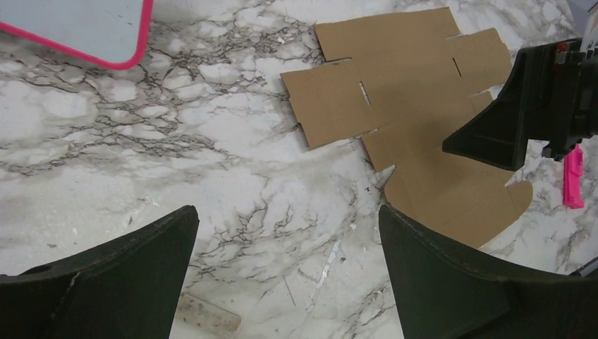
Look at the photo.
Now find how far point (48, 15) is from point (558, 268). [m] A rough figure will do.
About 0.66 meters apart.
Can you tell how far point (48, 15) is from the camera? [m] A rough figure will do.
0.22 meters from the camera.
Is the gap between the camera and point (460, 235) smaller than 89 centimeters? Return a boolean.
true
